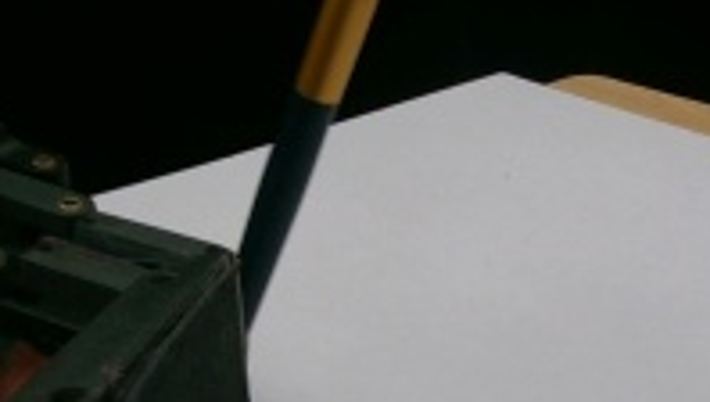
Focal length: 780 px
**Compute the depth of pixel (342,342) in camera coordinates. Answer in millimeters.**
Approximately 340 mm

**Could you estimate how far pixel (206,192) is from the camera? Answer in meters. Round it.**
Approximately 0.50 m

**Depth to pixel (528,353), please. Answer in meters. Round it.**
Approximately 0.31 m

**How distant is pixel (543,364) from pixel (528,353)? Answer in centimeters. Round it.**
Approximately 1 cm

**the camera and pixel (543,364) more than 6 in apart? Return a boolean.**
True

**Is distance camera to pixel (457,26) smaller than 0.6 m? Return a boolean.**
False

